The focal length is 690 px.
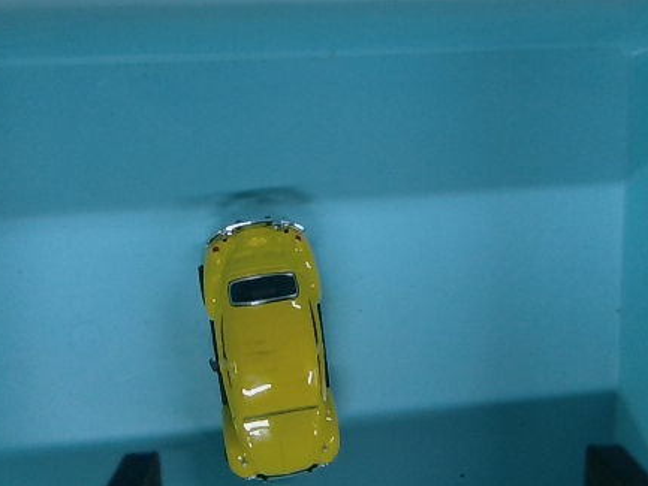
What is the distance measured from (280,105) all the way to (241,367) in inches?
4.00

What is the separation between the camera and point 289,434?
26.9 centimetres

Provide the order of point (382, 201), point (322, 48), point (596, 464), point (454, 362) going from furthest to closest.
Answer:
point (454, 362), point (382, 201), point (322, 48), point (596, 464)

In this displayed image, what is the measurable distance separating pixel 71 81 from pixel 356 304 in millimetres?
145

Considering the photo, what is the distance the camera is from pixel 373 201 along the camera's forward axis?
0.933ft

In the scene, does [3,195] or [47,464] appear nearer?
[3,195]

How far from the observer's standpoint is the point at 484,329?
11.99 inches

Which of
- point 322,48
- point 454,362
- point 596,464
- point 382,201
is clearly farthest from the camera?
point 454,362

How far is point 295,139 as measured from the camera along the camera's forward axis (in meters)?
0.273

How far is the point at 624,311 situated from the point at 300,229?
0.153m

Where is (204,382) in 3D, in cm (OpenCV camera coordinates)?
(-5.0, 5.8, 29.4)

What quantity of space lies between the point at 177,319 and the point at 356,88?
0.390ft

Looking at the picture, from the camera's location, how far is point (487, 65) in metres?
0.277

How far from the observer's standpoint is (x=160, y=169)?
270 mm

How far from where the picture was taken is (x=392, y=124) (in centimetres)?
27.7

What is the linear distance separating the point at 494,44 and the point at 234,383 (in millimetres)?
167

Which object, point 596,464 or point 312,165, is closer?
point 596,464

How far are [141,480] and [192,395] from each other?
0.164m

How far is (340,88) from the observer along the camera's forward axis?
0.891 ft

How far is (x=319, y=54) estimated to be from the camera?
0.268 m

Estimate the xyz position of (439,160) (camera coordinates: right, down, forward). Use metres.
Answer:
(0.047, -0.034, 0.283)

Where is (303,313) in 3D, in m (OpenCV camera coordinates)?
(-0.008, 0.026, 0.260)
